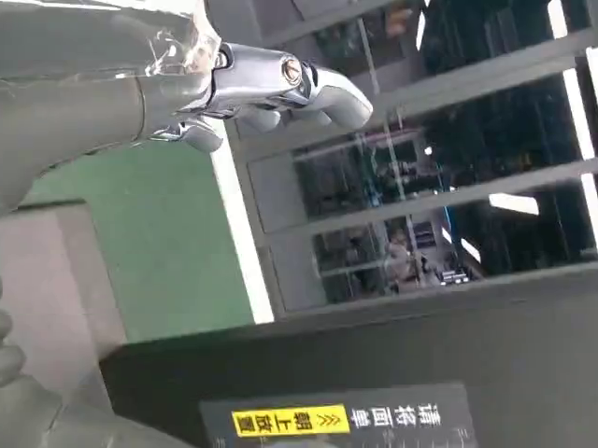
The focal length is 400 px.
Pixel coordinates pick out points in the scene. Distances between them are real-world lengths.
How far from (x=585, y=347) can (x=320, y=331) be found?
0.522 feet

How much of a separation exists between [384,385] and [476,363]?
6.1 cm

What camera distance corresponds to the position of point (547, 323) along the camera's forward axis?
249mm

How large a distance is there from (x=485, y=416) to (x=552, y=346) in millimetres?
62

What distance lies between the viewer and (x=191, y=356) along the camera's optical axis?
31.3 cm

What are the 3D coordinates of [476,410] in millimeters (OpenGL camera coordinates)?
(114, -121, -264)

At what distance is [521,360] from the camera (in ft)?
0.83

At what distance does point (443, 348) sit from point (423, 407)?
4.4 cm

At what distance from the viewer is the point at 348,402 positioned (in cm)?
28.5

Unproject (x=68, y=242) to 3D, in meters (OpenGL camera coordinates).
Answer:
(-0.202, -0.016, -0.336)

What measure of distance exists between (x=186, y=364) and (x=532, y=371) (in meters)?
0.24

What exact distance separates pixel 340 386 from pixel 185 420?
0.14m

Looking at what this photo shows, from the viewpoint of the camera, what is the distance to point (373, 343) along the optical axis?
0.28 metres

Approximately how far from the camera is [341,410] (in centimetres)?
28.7

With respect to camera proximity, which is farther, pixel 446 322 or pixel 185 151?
pixel 185 151

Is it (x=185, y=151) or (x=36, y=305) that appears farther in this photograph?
(x=185, y=151)

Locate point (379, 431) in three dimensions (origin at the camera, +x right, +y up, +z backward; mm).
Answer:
(56, -146, -282)

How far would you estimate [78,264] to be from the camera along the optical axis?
342 millimetres

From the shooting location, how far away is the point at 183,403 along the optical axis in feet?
1.05

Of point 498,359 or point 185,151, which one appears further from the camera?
point 185,151

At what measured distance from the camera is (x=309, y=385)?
29.1 cm
